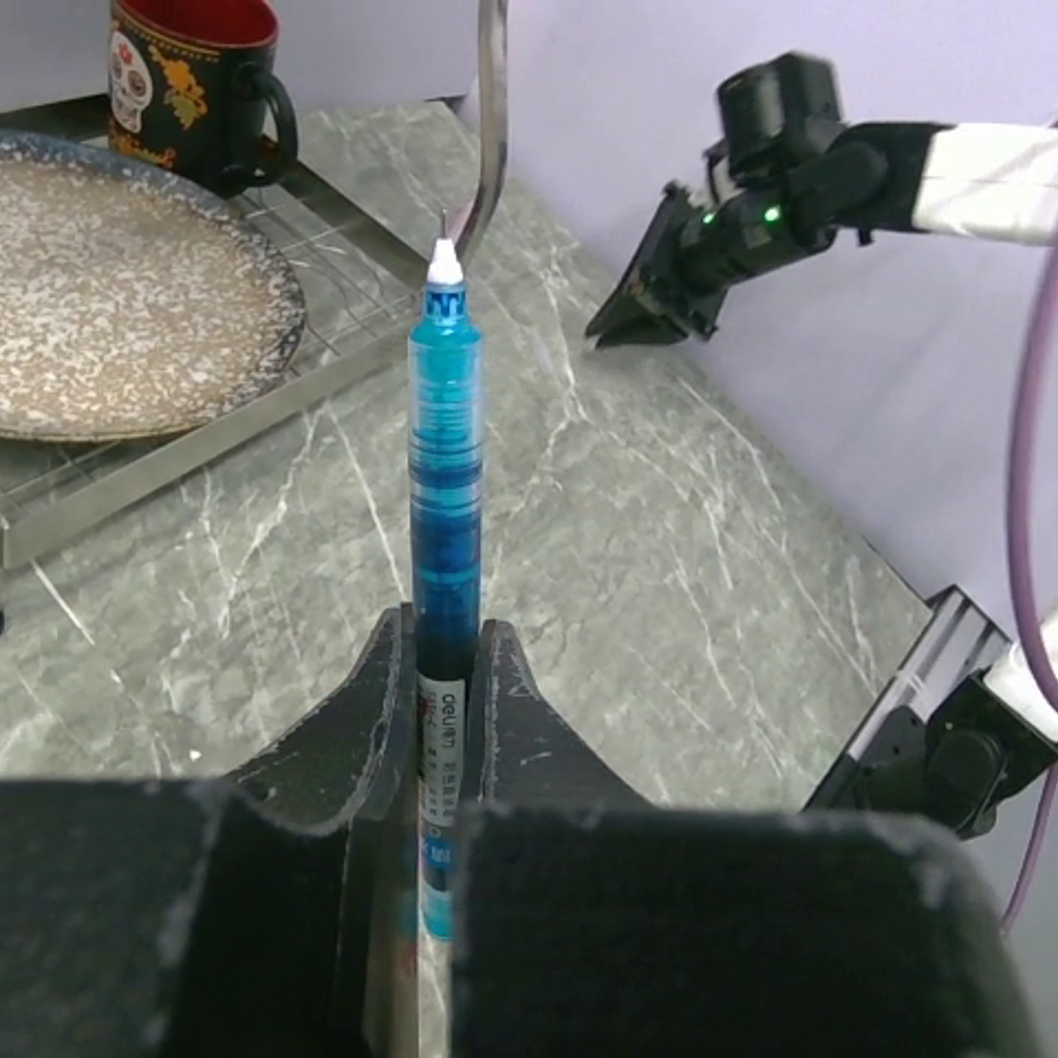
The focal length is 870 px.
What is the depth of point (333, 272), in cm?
64.7
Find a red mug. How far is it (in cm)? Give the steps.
Position in the image: (201, 78)
Endpoints: (111, 98), (285, 98)
Apparent size = 285 - 111 = 174 px
Actual size: about 11.6 cm
Depth = focal length * actual size / apparent size = 870 * 11.6 / 174 = 58.0 cm
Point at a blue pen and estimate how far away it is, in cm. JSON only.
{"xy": [446, 441], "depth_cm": 11.0}
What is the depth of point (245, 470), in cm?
53.2
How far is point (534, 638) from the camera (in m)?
0.556
